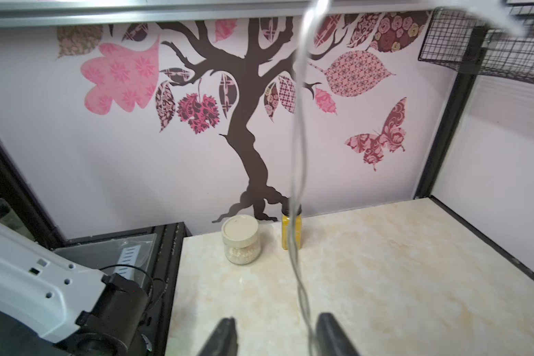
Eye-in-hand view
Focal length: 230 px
Before I pick it up, is the jar near <240, 235> wider than 14 cm?

Nope

